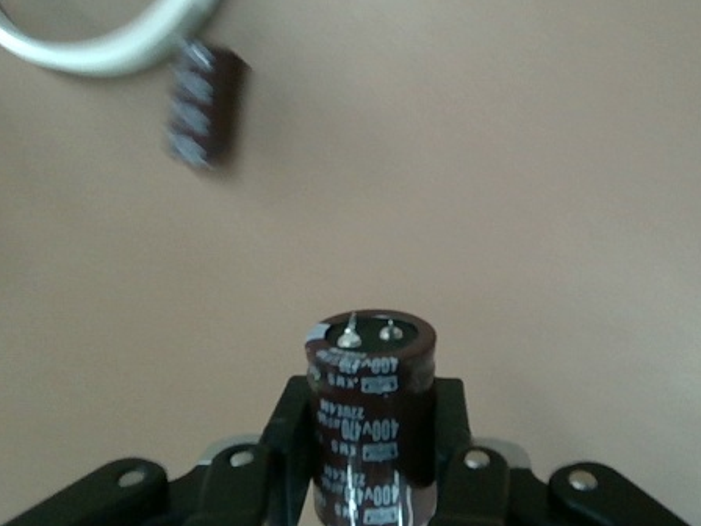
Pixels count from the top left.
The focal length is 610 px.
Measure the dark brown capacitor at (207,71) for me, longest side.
6.1 centimetres
